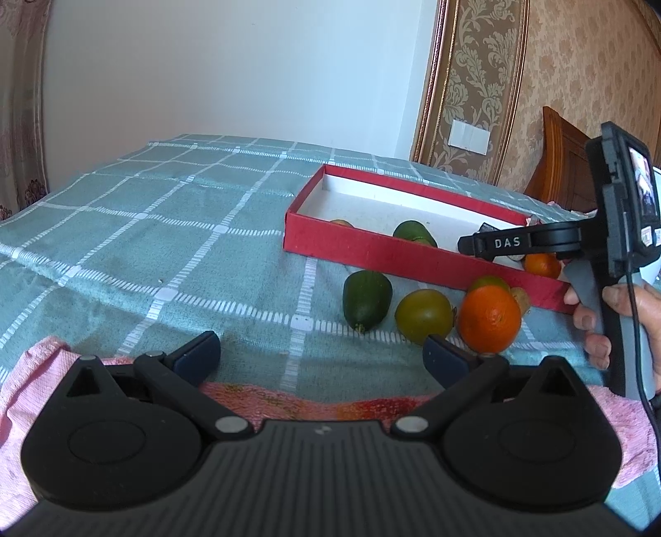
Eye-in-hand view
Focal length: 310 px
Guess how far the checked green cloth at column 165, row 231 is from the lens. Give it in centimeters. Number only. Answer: 25.2
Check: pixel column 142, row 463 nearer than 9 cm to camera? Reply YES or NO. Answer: YES
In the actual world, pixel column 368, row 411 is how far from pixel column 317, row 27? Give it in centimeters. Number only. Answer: 95.8
